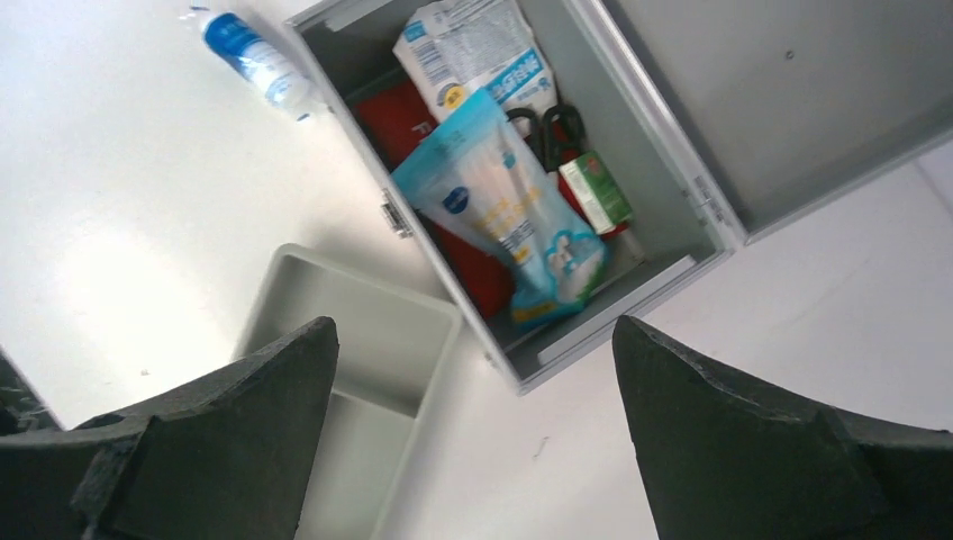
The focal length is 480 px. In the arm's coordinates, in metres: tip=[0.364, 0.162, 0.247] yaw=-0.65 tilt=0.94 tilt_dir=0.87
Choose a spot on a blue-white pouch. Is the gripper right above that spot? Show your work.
Blue-white pouch: pixel (471, 179)
Where the gripper would land: (460, 310)
Error right in the image: about 0.009 m
Error up in the image: about 0.089 m
Image right, in the arm's axes = (cos(yaw), sin(yaw)) = (cos(-0.65), sin(-0.65)) = (0.796, -0.605)
Image up, in the arm's axes = (-sin(yaw), cos(yaw)) = (0.605, 0.796)
Move = error right * image right + error up * image up = 0.009 * (0.796, -0.605) + 0.089 * (0.605, 0.796) = (0.061, 0.065) m
Target = tip + move = (0.364, 0.162) + (0.061, 0.065) = (0.425, 0.227) m
Length of the move = sqrt(0.061^2 + 0.065^2) = 0.089 m
Lined up (within 0.02 m)? 0.089 >= 0.02, so no
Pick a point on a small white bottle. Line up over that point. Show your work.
Small white bottle: pixel (266, 68)
Where the gripper would land: (460, 310)
Error right in the image: about -0.140 m
Error up in the image: about 0.175 m
Image right, in the arm's axes = (cos(yaw), sin(yaw)) = (cos(-0.65), sin(-0.65)) = (0.796, -0.605)
Image up, in the arm's axes = (-sin(yaw), cos(yaw)) = (0.605, 0.796)
Move = error right * image right + error up * image up = -0.140 * (0.796, -0.605) + 0.175 * (0.605, 0.796) = (-0.006, 0.224) m
Target = tip + move = (0.364, 0.162) + (-0.006, 0.224) = (0.358, 0.386) m
Length of the move = sqrt((-0.006)^2 + 0.224^2) = 0.224 m
Lined up to begin with (within 0.02 m)? 0.224 >= 0.02, so no
